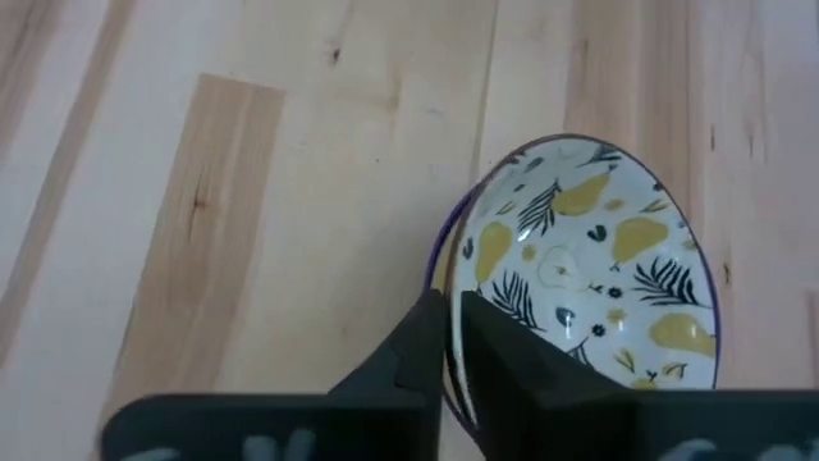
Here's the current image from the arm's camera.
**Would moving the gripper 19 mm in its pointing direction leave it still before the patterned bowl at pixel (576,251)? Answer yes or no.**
Yes.

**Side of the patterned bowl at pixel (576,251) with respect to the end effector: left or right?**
right

